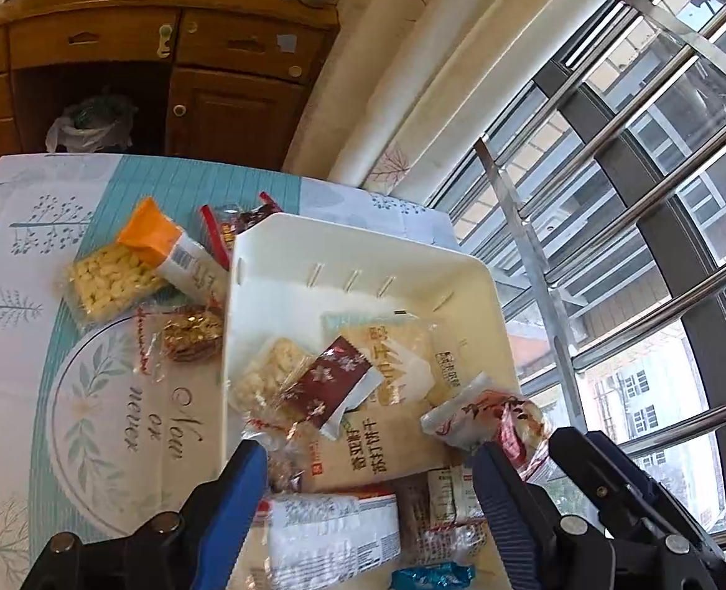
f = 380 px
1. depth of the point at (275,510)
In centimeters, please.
16.6 cm.
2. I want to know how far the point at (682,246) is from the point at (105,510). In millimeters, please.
584 mm.
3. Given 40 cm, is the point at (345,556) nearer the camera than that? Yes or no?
Yes.
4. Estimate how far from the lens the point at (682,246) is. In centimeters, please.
30.0 cm.
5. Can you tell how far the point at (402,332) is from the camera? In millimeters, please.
366 mm.
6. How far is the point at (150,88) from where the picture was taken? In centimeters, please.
103.9 cm.
